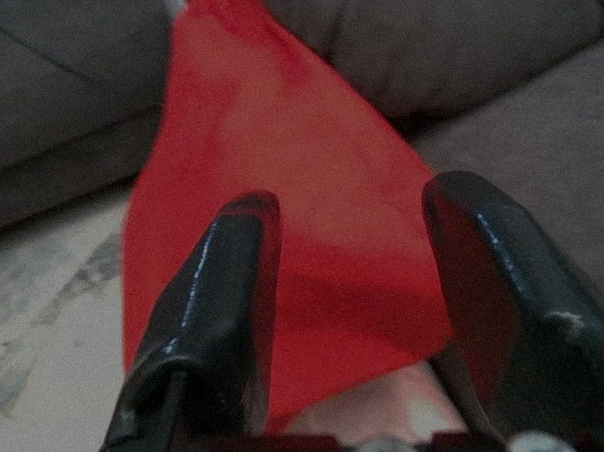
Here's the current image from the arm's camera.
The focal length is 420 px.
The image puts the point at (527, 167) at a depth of eighteen centimetres.
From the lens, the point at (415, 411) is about twenty-one centimetres away.
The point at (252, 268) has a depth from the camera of six centimetres.
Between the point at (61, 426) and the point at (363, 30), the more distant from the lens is the point at (61, 426).
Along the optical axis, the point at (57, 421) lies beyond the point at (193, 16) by twenty-seven centimetres.
